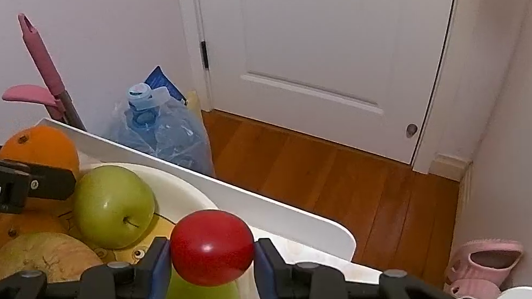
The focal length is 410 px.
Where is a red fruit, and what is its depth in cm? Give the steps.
Location: (211, 243)
Endpoints: (211, 210), (211, 285)
Span in pixels = 285 - 210 = 75 px
True span: about 2.7 cm
Depth = focal length * true span / span in pixels = 410 * 2.7 / 75 = 14.8 cm
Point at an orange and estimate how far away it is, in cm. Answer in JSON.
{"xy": [43, 145], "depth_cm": 23.6}
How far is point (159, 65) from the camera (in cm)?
129.6
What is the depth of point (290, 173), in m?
1.322
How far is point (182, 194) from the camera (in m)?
0.272
